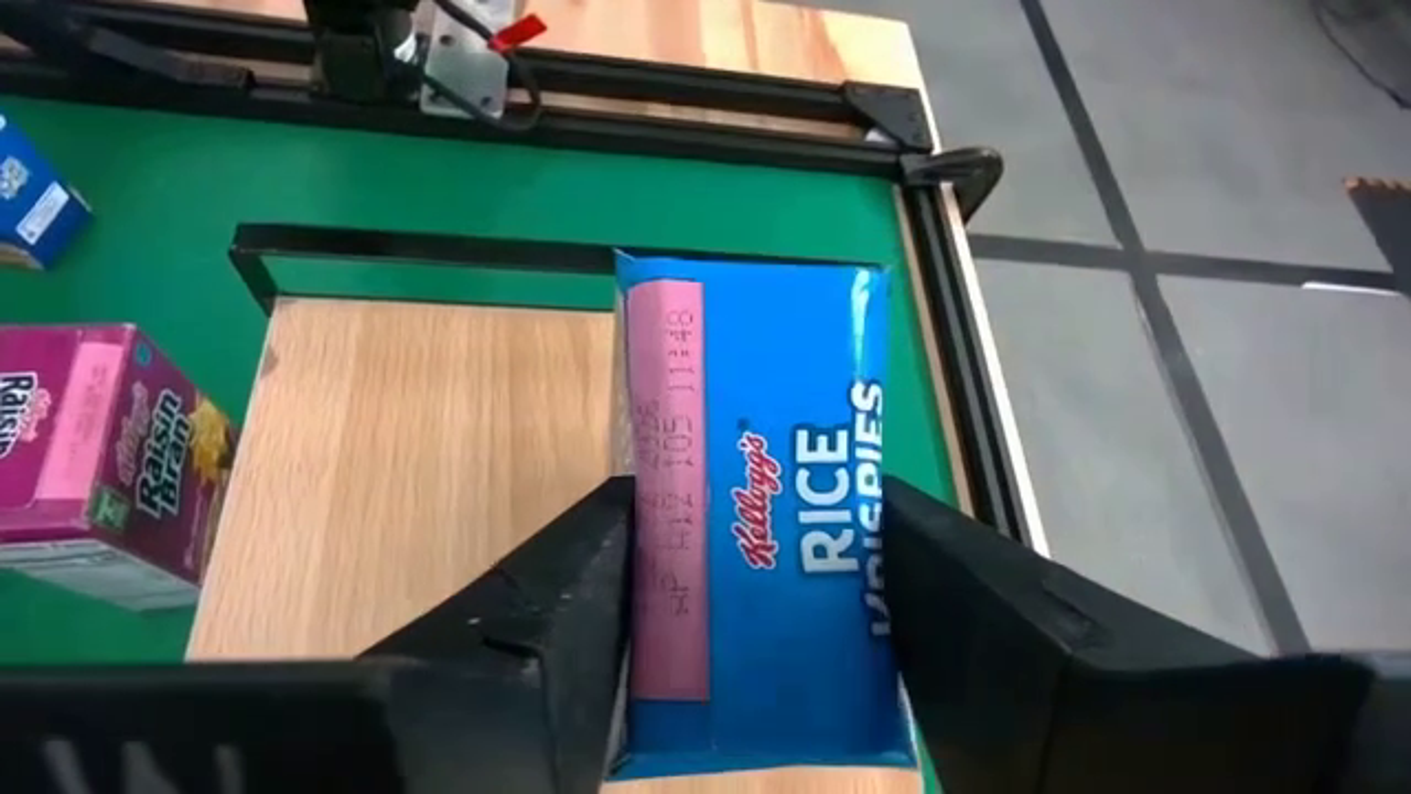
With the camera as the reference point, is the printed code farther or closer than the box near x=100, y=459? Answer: closer
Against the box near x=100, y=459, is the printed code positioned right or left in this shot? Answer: right
